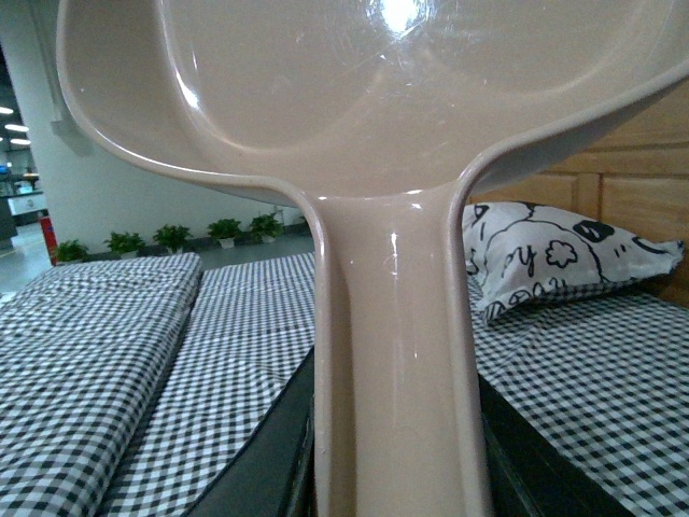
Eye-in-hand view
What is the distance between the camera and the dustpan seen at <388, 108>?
Somewhere near 16.0 centimetres.
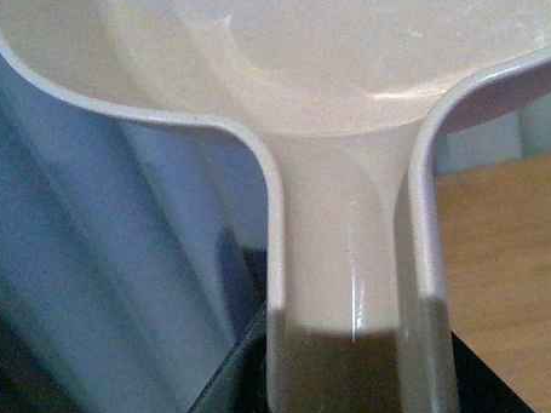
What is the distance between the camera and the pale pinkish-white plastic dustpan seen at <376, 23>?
Somewhere near 16.5 centimetres.
